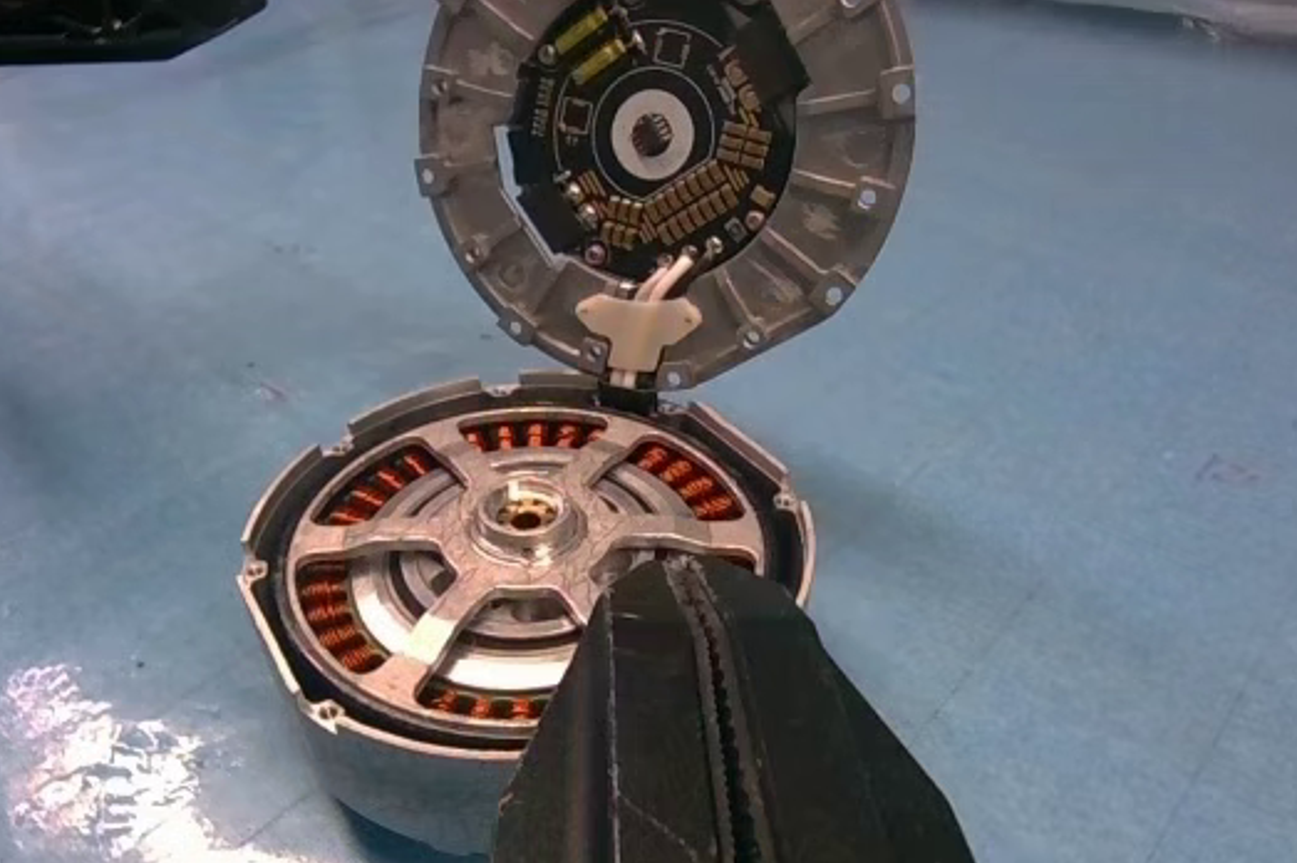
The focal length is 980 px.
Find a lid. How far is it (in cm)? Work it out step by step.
Location: (668, 95)
Edge pixels: (422, 137), (911, 137)
Apparent size = 911 - 422 = 489 px
Physical size ≈ 8.6 cm
Depth = focal length · physical size / apparent size = 980 · 8.6 / 489 = 17.2 cm
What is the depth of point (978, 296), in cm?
26.5
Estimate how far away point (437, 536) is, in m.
0.156
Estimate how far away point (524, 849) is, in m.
0.065
